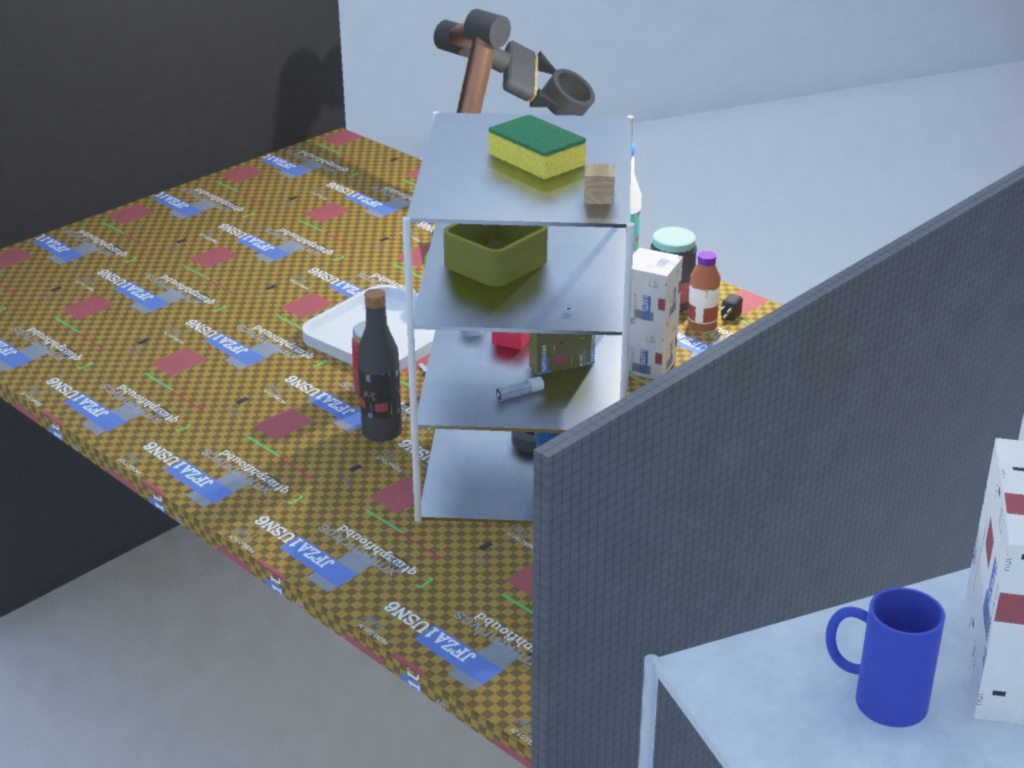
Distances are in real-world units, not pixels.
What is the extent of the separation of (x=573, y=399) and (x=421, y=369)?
43.6 centimetres

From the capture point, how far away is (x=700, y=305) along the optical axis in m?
2.534

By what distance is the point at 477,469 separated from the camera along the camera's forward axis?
7.240 feet

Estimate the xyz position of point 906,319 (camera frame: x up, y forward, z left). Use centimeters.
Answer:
(8.2, 196.5, -50.1)

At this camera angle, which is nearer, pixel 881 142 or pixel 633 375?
pixel 633 375

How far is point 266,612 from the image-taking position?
3.149 meters

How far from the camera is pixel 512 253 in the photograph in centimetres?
203.7

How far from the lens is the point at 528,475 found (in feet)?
7.197

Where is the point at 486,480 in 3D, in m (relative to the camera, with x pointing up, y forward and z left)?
(-0.136, 2.183, 0.036)

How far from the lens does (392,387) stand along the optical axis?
2239 mm

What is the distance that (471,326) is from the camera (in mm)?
1953

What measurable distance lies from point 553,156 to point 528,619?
58.5 centimetres

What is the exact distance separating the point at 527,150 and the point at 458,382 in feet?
1.124

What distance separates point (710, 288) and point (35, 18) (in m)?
1.267

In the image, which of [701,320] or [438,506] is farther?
[701,320]

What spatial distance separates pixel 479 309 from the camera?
1.991 m

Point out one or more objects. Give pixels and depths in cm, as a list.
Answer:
- battery (519, 388): 208.2 cm
- bin (493, 261): 202.6 cm
